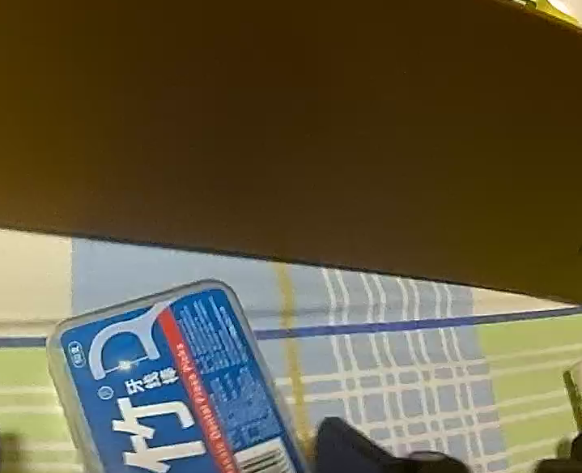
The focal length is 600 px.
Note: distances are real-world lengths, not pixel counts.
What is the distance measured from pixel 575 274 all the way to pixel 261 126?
147 mm

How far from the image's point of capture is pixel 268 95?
0.140 metres

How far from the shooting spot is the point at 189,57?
12.8 centimetres

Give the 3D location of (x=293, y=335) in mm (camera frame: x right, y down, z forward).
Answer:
(1, 32, 197)

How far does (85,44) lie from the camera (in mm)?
123

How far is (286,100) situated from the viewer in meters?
0.142

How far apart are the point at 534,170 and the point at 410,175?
38 millimetres

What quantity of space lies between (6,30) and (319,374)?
0.452 ft

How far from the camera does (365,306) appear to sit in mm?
210

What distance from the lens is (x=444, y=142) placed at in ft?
0.510

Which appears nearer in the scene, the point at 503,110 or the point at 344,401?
the point at 503,110

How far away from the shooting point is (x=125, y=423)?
0.127 meters

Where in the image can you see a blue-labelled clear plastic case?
[193,436]

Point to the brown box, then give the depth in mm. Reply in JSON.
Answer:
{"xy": [338, 104], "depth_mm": 143}

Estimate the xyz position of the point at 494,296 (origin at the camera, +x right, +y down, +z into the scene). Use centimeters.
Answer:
(8.2, 2.2, 23.0)

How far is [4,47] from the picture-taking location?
0.120m

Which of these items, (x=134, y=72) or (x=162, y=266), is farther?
(x=162, y=266)

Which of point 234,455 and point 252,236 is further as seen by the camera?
point 252,236

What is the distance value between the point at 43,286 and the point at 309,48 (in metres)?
0.114
